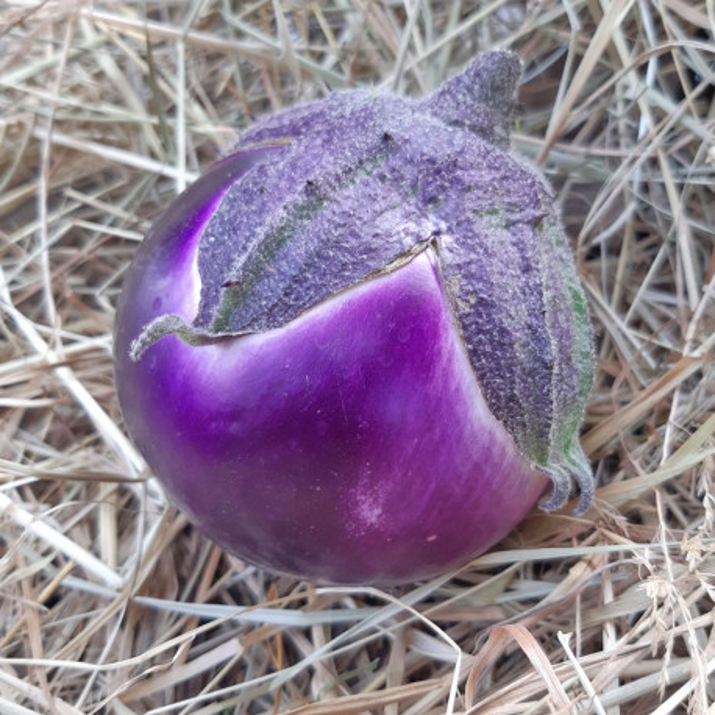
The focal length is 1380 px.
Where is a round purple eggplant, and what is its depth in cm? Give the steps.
Location: (364, 339)
Edge pixels: (270, 569), (476, 58)
Span in pixels = sqrt((476 - 270)^2 + (569 - 58)^2) = 551 px
Physical span: about 11.3 cm
Distance from the camera = focal length * physical span / span in pixels = 1380 * 11.3 / 551 = 28.3 cm
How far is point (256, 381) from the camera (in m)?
0.275
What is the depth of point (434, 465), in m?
0.281
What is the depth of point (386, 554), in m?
0.292
